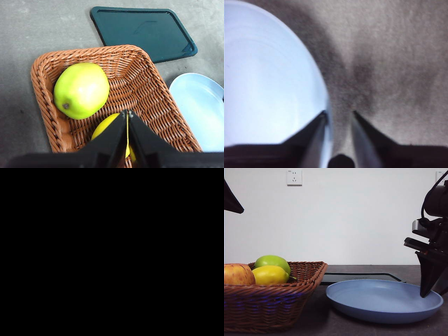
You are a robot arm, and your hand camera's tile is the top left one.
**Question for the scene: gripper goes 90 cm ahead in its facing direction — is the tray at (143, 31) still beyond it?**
no

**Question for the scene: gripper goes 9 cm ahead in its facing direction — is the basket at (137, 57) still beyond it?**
yes

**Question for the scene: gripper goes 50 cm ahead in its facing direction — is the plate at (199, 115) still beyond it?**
no

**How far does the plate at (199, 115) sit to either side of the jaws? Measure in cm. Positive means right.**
15.7

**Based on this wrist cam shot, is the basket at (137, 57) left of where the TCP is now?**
no

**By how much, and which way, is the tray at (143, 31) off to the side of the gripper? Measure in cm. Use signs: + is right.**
3.9

